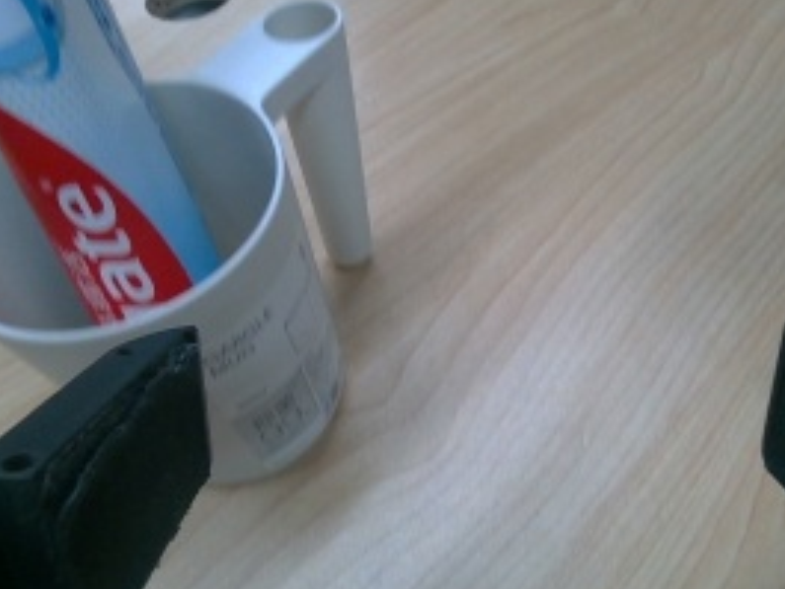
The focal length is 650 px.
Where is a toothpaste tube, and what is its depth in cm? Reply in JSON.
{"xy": [19, 16], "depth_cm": 10.9}
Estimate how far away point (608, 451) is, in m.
0.201
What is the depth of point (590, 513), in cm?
19.0
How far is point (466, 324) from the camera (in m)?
0.229
